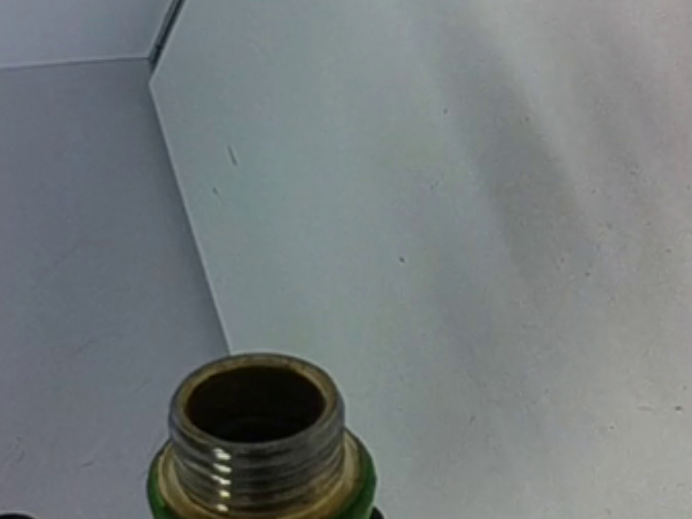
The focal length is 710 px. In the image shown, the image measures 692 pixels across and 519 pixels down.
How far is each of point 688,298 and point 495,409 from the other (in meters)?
0.158

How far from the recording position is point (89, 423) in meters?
0.690

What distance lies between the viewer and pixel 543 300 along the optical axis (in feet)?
1.255

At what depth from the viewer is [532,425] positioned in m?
0.404

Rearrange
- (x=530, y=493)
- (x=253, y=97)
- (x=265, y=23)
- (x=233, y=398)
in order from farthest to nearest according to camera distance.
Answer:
(x=253, y=97) → (x=265, y=23) → (x=530, y=493) → (x=233, y=398)

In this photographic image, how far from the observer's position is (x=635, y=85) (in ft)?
1.006

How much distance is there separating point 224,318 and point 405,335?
32.0cm

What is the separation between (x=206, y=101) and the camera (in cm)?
70.5

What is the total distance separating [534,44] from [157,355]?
0.548 metres

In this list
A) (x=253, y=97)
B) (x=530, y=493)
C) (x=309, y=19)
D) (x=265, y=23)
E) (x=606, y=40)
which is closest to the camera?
(x=606, y=40)

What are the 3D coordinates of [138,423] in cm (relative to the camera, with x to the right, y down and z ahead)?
(-21.5, 17.7, 71.5)

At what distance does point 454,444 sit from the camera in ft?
1.538

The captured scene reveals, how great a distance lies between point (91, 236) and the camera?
29.98 inches

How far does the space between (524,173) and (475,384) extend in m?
0.141

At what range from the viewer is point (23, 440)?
0.651 metres

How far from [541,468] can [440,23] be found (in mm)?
272

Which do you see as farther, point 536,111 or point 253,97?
point 253,97

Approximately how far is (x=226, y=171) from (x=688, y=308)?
48.9 centimetres

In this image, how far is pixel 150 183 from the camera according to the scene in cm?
82.0

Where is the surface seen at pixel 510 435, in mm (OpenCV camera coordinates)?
(102, 109, 422)

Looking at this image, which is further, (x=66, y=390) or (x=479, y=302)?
(x=66, y=390)

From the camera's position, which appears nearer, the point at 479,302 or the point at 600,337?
the point at 600,337

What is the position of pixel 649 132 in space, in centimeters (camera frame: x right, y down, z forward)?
(14.2, -5.6, 30.6)
